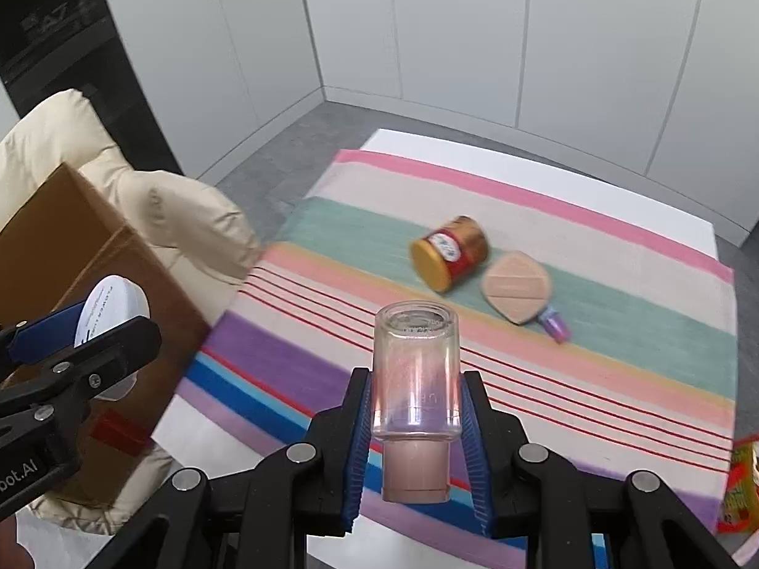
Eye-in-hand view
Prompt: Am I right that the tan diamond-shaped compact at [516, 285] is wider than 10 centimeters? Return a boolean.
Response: false

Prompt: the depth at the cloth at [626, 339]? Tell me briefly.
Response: Somewhere near 34.2 centimeters.

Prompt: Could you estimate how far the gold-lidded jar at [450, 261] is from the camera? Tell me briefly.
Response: Around 35.5 centimeters.

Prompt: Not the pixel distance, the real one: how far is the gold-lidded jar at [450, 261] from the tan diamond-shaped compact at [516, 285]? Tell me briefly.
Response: approx 6.7 centimeters

